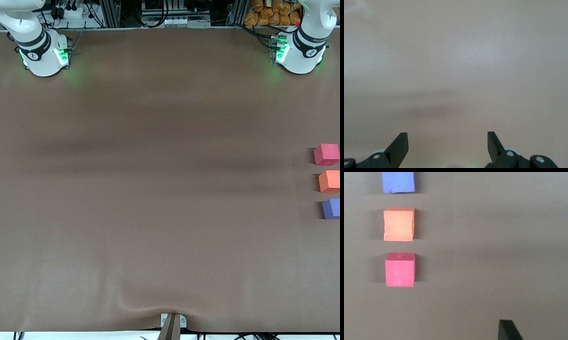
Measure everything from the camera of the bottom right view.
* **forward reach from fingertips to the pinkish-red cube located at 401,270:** 40.5 cm
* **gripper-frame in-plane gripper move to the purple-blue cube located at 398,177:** left by 6.5 cm; up by 13.8 cm
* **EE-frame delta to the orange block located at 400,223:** left by 6.5 cm; up by 4.6 cm; forward by 40.1 cm
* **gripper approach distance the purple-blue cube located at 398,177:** 38.5 cm
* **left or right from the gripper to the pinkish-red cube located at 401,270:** left
